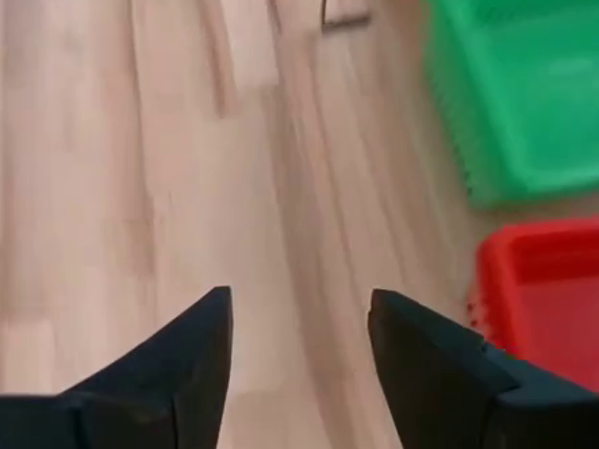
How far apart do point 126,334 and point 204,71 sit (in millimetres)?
255

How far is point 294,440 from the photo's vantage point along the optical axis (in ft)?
1.085

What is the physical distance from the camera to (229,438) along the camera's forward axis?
1.080 ft

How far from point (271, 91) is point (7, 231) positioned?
0.274 m

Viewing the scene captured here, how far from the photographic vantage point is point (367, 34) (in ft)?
1.417

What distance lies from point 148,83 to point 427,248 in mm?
302

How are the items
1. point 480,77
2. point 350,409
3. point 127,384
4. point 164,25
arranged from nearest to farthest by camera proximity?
point 127,384 < point 480,77 < point 350,409 < point 164,25

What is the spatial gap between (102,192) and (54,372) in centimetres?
15.8

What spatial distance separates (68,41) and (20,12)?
7.1 cm

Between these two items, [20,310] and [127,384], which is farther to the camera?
[20,310]

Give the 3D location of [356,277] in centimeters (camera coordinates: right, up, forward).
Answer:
(4.6, -4.4, 36.5)

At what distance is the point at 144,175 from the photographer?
0.391m

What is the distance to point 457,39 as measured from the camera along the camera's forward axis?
0.177 metres

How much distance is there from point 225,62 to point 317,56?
89 millimetres

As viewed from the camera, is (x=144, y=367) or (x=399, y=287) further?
(x=399, y=287)

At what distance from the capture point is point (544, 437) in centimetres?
5.2

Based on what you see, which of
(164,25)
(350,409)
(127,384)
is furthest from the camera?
(164,25)

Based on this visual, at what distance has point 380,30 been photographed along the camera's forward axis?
0.433m

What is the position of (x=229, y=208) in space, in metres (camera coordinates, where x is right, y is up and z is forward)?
(-0.062, 0.013, 0.381)

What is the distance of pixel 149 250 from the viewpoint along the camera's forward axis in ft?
1.215

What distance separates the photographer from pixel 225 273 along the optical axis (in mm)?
365

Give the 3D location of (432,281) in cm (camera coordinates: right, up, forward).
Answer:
(10.6, -4.7, 36.5)

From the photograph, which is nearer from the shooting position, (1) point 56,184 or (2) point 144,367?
(2) point 144,367
